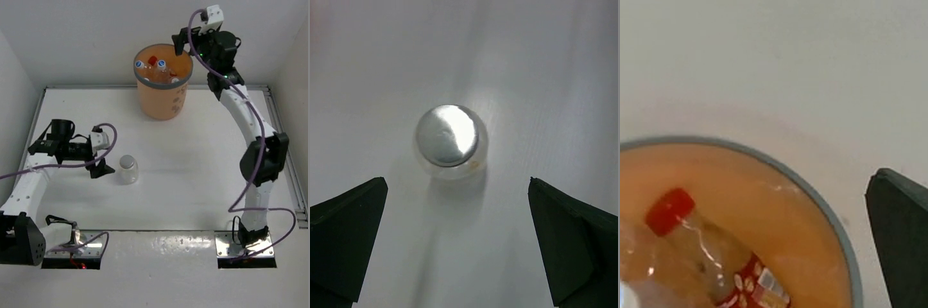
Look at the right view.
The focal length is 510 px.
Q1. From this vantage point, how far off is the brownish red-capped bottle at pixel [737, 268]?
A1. Roughly 41 centimetres.

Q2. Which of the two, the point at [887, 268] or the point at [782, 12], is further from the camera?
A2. The point at [782, 12].

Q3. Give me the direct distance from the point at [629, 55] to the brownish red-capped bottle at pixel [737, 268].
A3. Roughly 21 centimetres.

